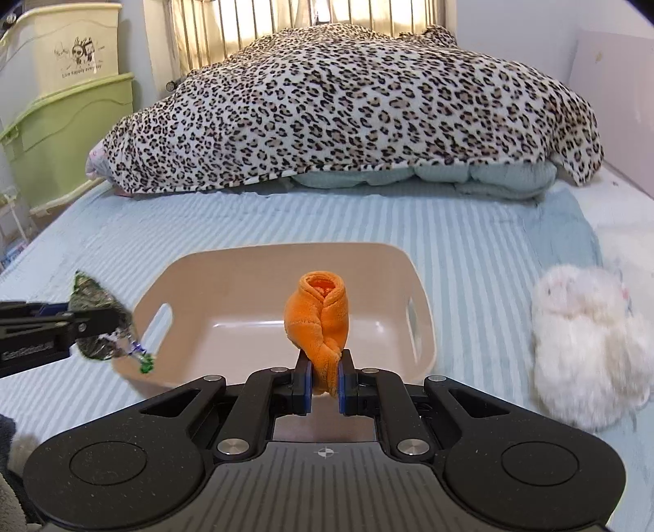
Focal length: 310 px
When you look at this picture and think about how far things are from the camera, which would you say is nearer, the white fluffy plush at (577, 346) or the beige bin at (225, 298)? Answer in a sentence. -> When the white fluffy plush at (577, 346) and the beige bin at (225, 298) are compared by distance to the camera, the closer is the white fluffy plush.
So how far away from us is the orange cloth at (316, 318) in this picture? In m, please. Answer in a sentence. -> The orange cloth at (316, 318) is at a depth of 0.128 metres.
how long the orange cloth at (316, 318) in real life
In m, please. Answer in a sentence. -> The overall length of the orange cloth at (316, 318) works out to 0.053 metres.
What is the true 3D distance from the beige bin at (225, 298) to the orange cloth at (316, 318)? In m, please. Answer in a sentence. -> Taking depth into account, the beige bin at (225, 298) and the orange cloth at (316, 318) are 0.298 metres apart.
